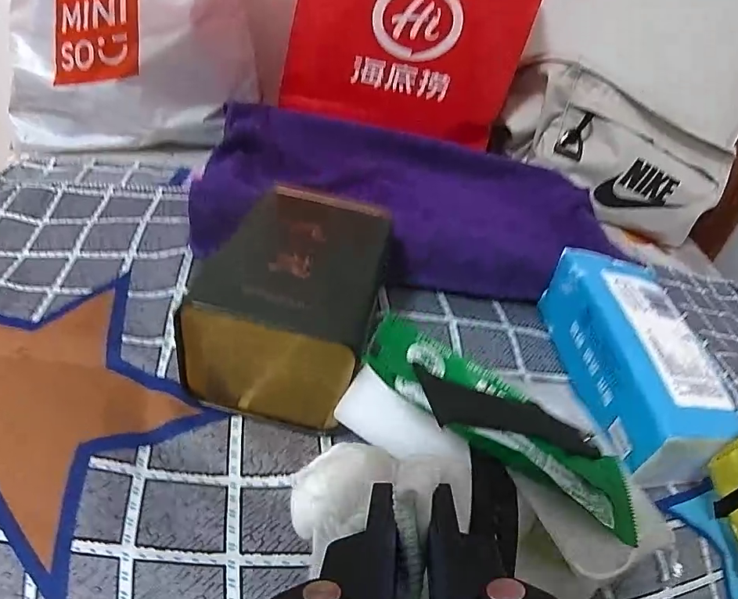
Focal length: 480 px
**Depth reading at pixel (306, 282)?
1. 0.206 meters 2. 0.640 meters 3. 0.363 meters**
1

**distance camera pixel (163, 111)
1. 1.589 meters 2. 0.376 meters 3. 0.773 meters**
2

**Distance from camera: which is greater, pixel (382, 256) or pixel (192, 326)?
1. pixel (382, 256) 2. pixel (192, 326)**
1

